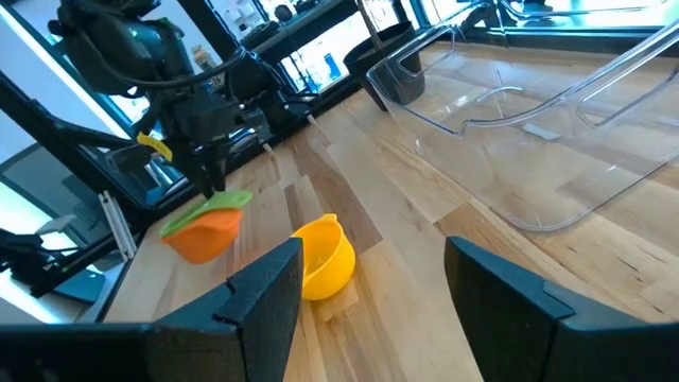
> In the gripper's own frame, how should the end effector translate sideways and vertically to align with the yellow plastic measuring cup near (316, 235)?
39 millimeters to the left, 101 millimeters down
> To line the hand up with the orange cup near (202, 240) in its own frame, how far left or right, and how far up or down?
174 millimeters to the left, 132 millimeters down
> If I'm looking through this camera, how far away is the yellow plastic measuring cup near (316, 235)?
approximately 336 millimeters
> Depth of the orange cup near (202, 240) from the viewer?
approximately 390 millimeters
